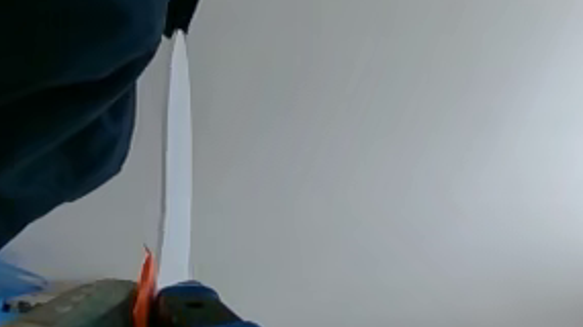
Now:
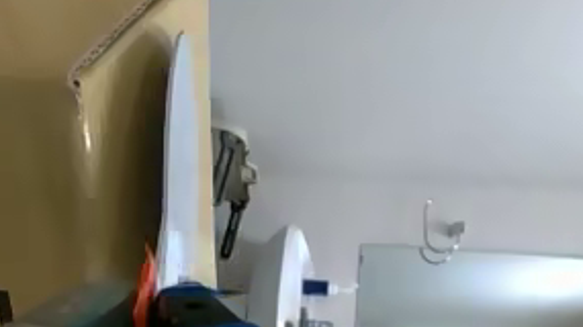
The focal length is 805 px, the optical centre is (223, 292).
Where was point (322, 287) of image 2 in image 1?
out of view
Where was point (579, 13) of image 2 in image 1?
[440, 175]
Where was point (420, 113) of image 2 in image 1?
[307, 275]
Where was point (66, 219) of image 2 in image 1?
out of view
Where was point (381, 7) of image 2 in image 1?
[255, 183]
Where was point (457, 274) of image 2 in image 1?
out of view
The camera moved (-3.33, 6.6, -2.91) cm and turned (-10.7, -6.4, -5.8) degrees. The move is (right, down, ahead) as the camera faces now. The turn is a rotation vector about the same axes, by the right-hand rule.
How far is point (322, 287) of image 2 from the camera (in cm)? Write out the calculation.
Same point in image 1: out of view, so can't triangulate
Depth ≈ 259.6 cm
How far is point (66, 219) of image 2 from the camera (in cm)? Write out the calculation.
Same point in image 1: out of view, so can't triangulate
Depth ≈ 13.3 cm
